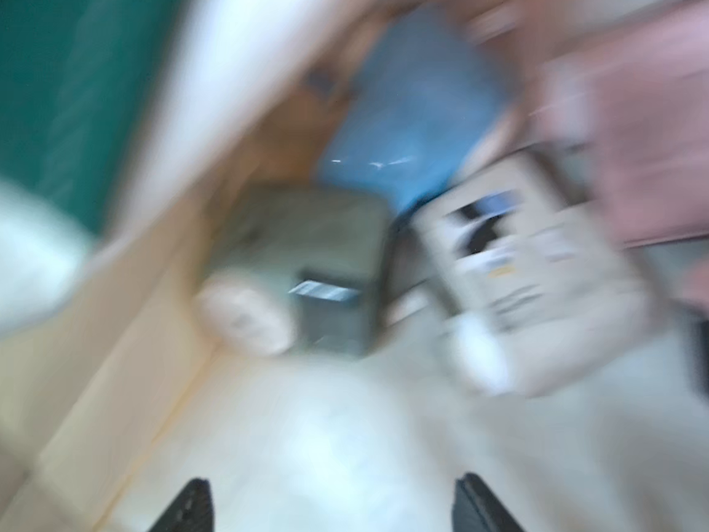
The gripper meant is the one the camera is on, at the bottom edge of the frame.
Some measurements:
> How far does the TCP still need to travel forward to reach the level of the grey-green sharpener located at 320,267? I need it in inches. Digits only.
3.5
